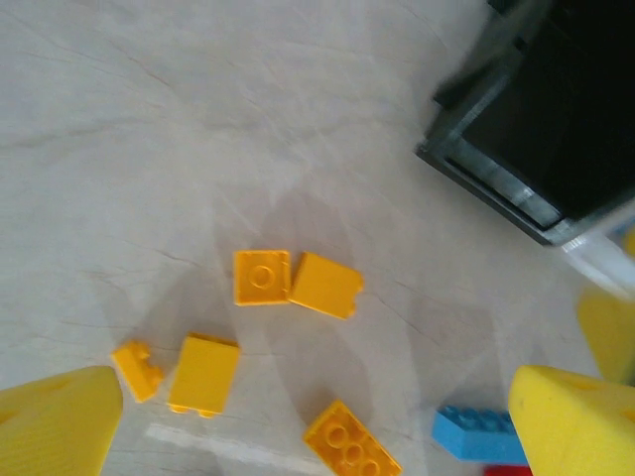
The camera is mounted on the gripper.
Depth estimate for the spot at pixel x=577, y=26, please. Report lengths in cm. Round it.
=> 30 centimeters
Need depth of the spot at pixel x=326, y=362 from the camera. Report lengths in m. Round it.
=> 0.25 meters
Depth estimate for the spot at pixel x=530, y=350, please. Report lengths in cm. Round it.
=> 30 centimeters
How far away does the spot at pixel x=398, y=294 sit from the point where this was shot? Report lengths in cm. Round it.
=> 27 centimeters
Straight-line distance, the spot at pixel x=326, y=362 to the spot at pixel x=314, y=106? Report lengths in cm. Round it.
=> 17 centimeters
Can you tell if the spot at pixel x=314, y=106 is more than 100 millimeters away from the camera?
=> yes
